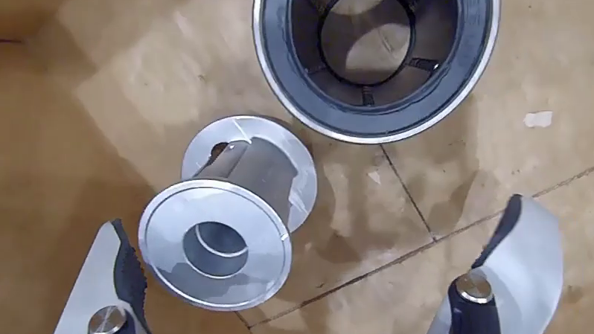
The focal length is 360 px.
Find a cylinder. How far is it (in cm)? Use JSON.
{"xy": [216, 235], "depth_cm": 11.3}
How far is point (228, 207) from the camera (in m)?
0.101
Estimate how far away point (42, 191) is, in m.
0.126
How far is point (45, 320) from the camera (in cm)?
11.1
